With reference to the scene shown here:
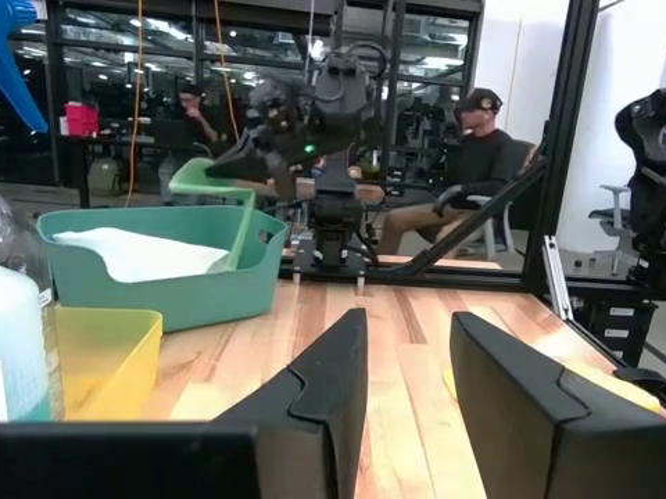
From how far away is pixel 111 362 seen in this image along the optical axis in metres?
0.485

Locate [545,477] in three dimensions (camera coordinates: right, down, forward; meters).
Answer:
(0.029, 0.032, 0.059)

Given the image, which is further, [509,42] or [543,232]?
[509,42]

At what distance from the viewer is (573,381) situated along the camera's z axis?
0.217 ft

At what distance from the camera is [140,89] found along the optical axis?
441.9cm

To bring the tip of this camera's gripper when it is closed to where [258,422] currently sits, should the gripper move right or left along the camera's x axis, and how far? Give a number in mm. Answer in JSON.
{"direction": "left", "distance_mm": 29}

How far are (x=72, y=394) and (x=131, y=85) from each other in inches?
183.49

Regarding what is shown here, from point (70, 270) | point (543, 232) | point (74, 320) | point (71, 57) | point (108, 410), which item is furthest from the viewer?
point (71, 57)

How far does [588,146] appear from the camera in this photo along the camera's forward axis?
4122 mm

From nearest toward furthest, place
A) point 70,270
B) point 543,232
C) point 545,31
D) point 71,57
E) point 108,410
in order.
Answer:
point 108,410
point 70,270
point 543,232
point 545,31
point 71,57

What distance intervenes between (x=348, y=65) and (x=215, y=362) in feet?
1.268

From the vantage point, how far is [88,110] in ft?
14.587

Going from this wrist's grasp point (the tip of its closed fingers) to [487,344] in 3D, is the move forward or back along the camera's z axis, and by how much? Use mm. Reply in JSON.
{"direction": "back", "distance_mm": 25}

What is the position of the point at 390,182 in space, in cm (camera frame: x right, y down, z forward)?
(30.8, -35.4, 236.3)

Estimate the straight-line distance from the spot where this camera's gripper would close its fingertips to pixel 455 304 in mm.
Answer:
679

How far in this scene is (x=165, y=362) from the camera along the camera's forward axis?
0.530m

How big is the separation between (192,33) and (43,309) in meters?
4.581

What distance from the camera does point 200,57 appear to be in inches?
170.28

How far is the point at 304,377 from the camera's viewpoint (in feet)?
0.234

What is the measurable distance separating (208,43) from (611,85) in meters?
3.740

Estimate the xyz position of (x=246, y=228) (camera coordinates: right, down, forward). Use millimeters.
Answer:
(-137, -34, 737)

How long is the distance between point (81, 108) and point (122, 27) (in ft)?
2.812

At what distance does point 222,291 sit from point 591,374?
491 millimetres

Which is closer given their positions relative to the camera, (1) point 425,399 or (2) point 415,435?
(2) point 415,435

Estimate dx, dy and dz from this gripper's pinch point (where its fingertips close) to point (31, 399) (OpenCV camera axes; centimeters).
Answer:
(-19.3, 6.7, 16.4)

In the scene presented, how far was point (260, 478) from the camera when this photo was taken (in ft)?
0.119
